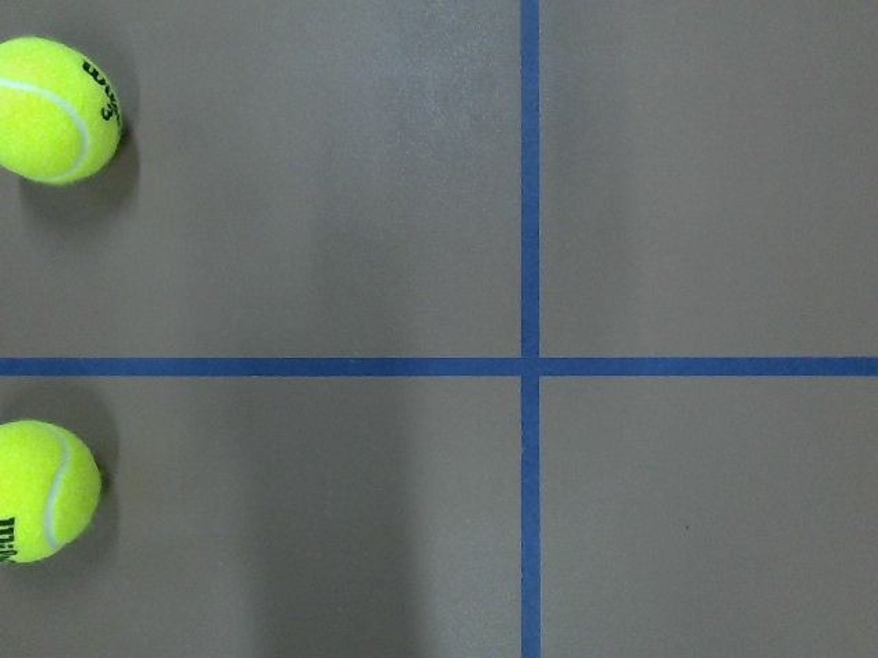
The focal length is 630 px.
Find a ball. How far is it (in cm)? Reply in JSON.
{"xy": [59, 106], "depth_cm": 29.4}
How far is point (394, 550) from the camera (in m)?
0.341
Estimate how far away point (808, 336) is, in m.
0.337
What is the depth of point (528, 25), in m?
0.348
